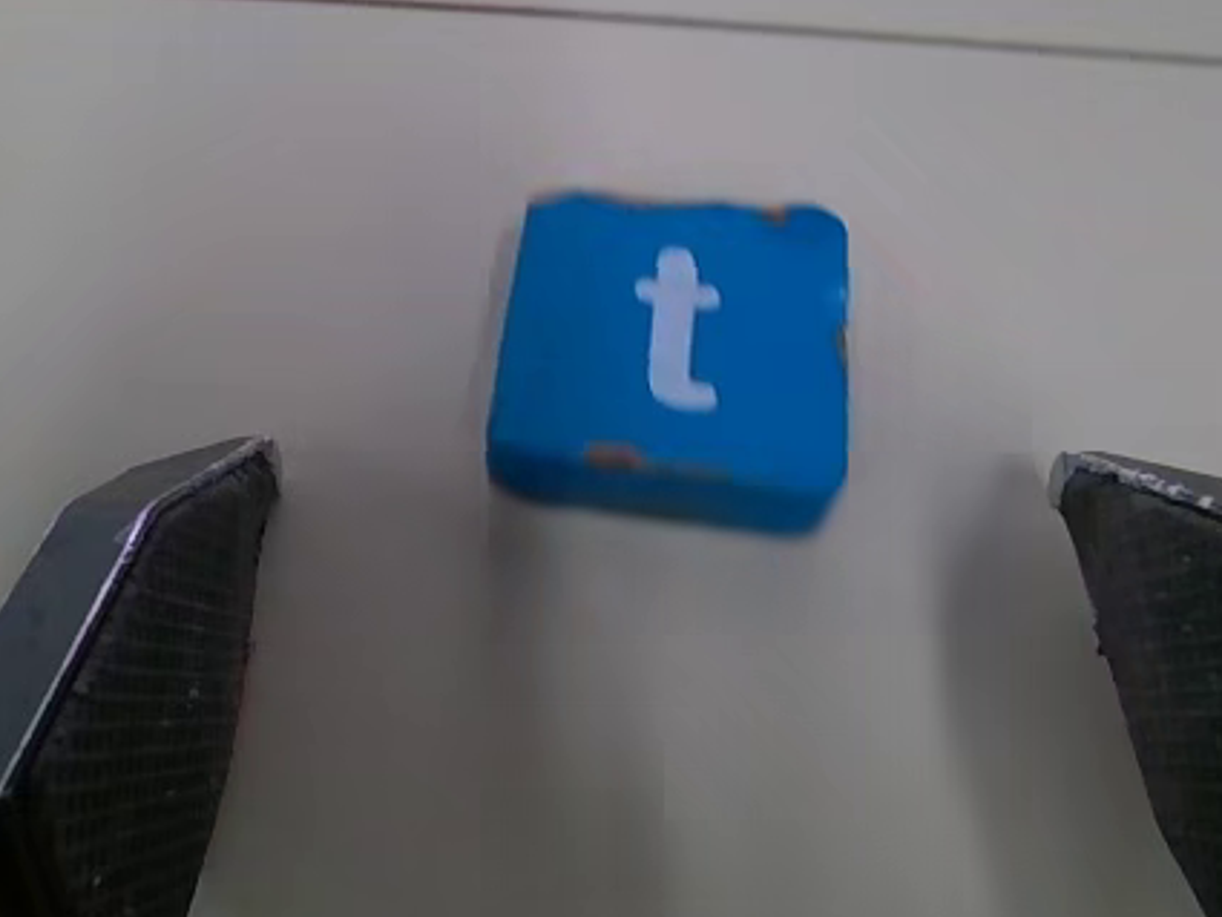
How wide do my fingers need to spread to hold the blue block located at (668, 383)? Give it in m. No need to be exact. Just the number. 0.03
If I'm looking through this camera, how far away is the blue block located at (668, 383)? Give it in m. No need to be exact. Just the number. 0.10
